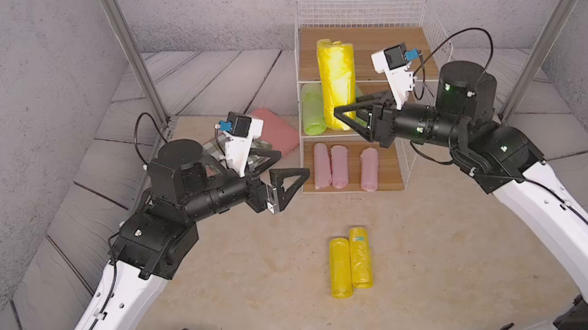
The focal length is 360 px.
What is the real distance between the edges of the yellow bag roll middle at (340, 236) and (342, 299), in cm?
14.1
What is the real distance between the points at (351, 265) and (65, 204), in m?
0.655
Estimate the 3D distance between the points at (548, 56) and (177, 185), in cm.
109.0
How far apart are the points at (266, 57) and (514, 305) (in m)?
0.919
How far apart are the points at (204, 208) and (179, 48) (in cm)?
72.3
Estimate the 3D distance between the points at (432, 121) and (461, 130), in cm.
5.9
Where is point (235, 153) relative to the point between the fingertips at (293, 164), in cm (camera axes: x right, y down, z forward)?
-8.2, -2.0, -8.0
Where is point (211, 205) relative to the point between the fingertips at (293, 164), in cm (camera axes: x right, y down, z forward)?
-11.2, 5.4, -9.9
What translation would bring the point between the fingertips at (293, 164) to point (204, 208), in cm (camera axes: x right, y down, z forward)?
-12.1, 5.7, -10.3
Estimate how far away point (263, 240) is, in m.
0.943
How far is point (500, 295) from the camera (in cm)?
84.9
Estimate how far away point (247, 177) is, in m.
0.533
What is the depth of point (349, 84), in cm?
57.3
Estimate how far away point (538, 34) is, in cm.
103.9
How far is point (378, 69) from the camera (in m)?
0.533
